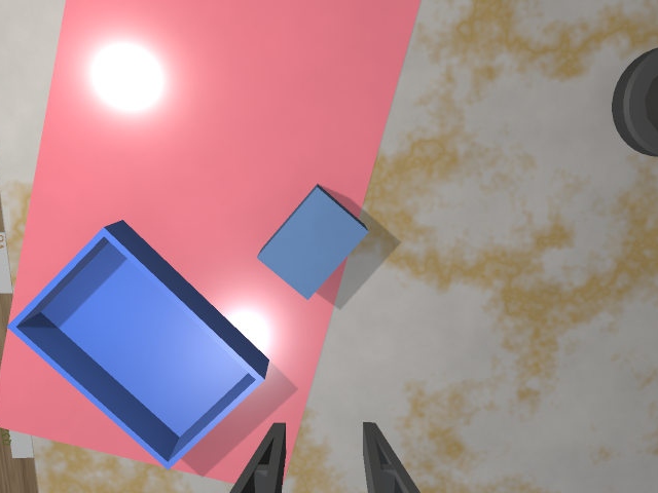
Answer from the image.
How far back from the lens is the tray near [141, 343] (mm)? 491 mm
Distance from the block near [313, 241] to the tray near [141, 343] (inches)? 7.3 in
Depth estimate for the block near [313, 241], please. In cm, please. 43.9 cm
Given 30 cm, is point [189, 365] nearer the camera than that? no
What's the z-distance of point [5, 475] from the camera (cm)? 119.4 cm
